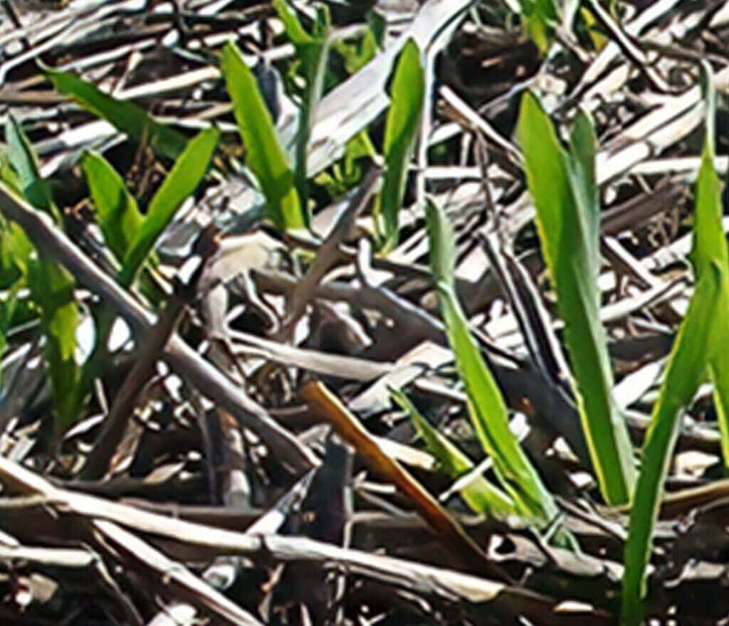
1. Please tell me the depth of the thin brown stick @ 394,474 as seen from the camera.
~0.537 metres.
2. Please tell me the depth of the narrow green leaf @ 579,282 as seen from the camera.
~0.542 metres.
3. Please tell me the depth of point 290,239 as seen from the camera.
~0.635 metres.
